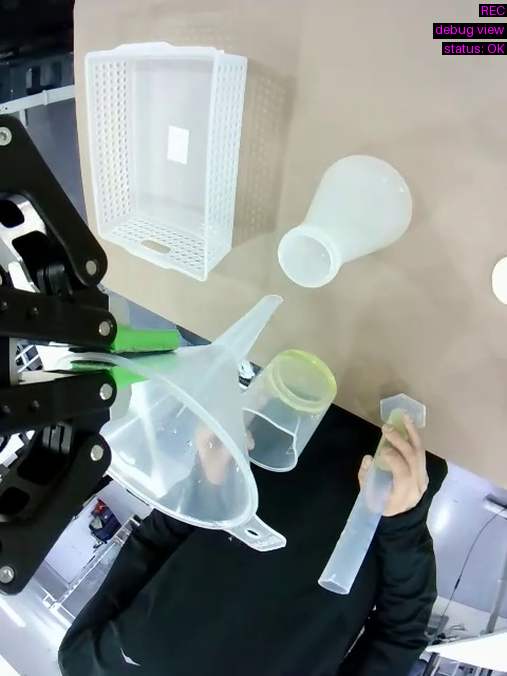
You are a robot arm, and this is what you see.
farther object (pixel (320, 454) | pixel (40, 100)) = pixel (40, 100)
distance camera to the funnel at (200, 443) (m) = 0.173
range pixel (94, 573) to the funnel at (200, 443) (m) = 6.947
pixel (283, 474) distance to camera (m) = 0.546
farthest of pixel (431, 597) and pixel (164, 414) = pixel (431, 597)
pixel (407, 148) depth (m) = 0.323
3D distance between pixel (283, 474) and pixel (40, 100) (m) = 1.477
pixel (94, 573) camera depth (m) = 5.292
